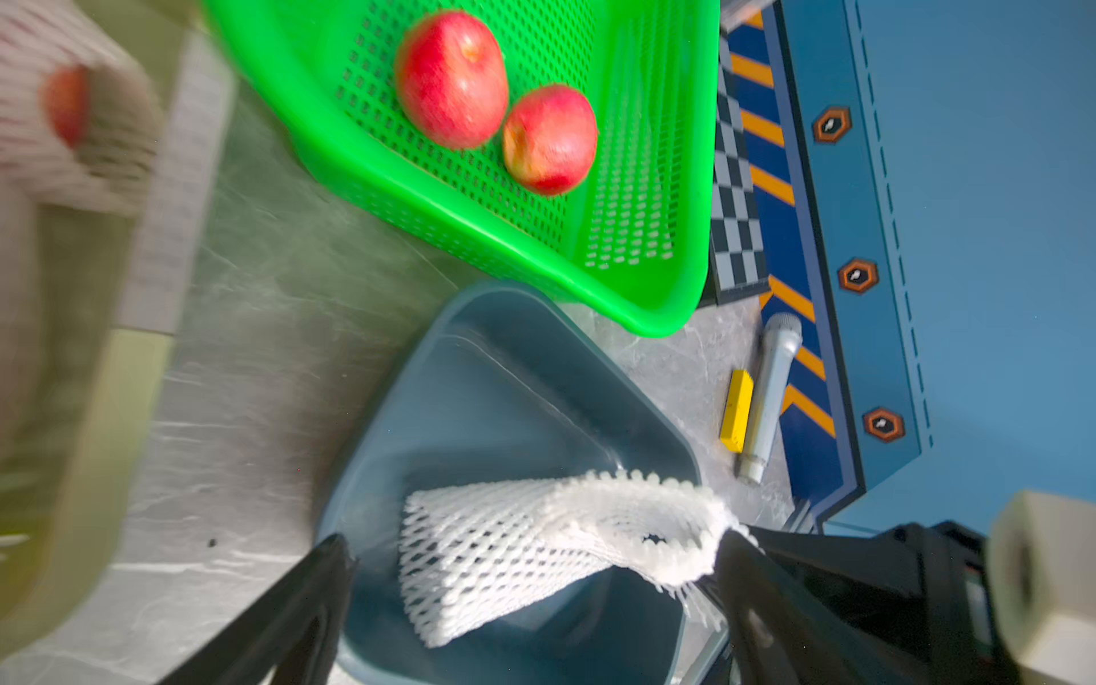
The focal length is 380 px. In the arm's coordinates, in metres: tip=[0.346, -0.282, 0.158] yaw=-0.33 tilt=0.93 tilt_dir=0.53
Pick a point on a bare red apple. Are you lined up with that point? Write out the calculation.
Bare red apple: pixel (451, 69)
Going straight down, the gripper lands at: (363, 482)
Gap right in the image ≈ 0.009 m
Gap up in the image ≈ 0.189 m
Image right, in the arm's axes = (cos(yaw), sin(yaw)) = (cos(-0.33), sin(-0.33)) = (0.946, -0.324)
Image up, in the arm's axes = (-sin(yaw), cos(yaw)) = (0.324, 0.946)
Move = gap right × image right + gap up × image up = 0.009 × (0.946, -0.324) + 0.189 × (0.324, 0.946) = (0.070, 0.176) m
New position = tip + move = (0.346, -0.282) + (0.070, 0.176) = (0.416, -0.106) m
Length of the move = √(0.070² + 0.176²) = 0.189 m
Lined up (within 0.02 m)? 0.189 ≥ 0.02, so no
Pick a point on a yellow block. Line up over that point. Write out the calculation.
Yellow block: pixel (732, 436)
Going straight down, the gripper lands at: (363, 482)
Gap right in the image ≈ 0.397 m
Gap up in the image ≈ 0.007 m
Image right, in the arm's axes = (cos(yaw), sin(yaw)) = (cos(-0.33), sin(-0.33)) = (0.946, -0.324)
Image up, in the arm's axes = (-sin(yaw), cos(yaw)) = (0.324, 0.946)
Move = gap right × image right + gap up × image up = 0.397 × (0.946, -0.324) + 0.007 × (0.324, 0.946) = (0.378, -0.122) m
New position = tip + move = (0.346, -0.282) + (0.378, -0.122) = (0.724, -0.404) m
Length of the move = √(0.378² + (-0.122)²) = 0.397 m
Lined up already (within 0.02 m)? 0.397 ≥ 0.02, so no
